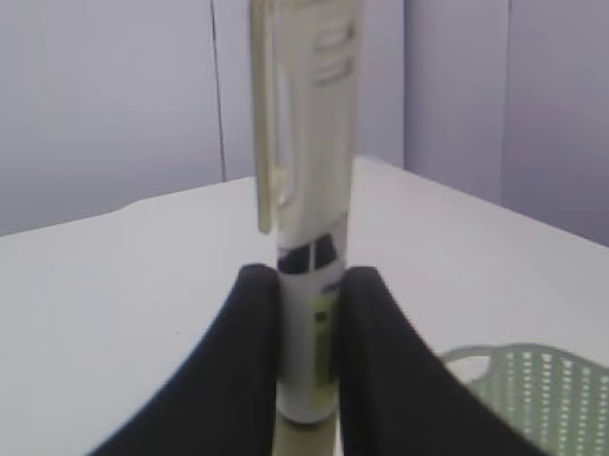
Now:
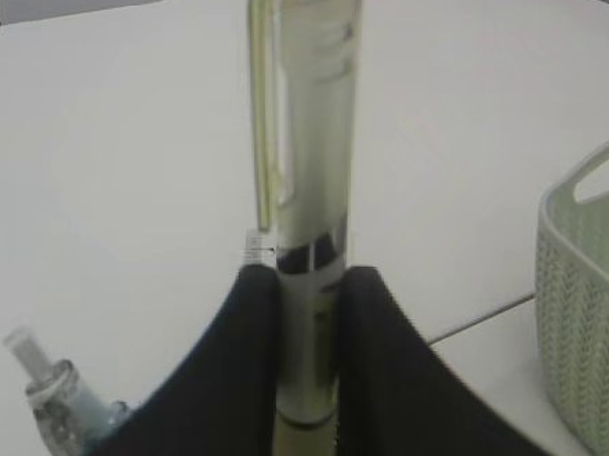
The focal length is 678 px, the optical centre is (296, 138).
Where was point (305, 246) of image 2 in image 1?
moved
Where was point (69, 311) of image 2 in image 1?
out of view
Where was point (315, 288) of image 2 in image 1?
moved
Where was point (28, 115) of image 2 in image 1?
out of view
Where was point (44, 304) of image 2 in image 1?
out of view
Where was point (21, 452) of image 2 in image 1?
out of view
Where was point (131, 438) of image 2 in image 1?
on the gripper
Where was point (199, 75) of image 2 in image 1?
[141, 286]
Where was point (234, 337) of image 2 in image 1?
on the gripper
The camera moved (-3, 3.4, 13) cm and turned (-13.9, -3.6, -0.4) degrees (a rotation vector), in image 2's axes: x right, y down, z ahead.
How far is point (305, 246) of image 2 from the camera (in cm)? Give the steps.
Same point in image 1: it moved, so can't triangulate
Estimated depth ≈ 10.4 cm
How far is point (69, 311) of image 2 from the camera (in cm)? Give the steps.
Same point in image 1: out of view, so can't triangulate
Estimated depth ≈ 35.2 cm
